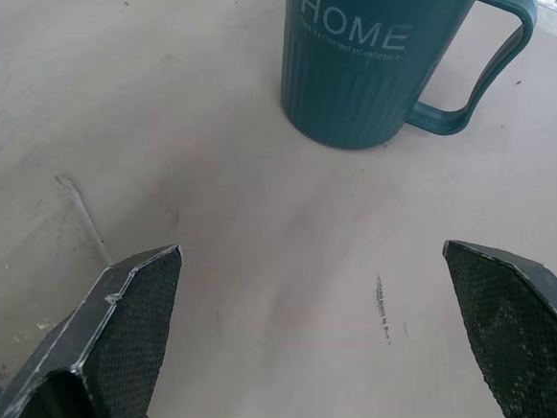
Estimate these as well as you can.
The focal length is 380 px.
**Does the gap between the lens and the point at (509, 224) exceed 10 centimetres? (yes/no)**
yes

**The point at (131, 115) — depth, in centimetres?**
19.5 centimetres

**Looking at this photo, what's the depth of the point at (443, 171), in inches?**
7.5 inches

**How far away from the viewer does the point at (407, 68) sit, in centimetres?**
14.7 centimetres

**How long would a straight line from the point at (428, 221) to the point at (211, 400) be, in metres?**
0.121 metres

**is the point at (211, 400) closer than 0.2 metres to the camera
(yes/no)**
yes

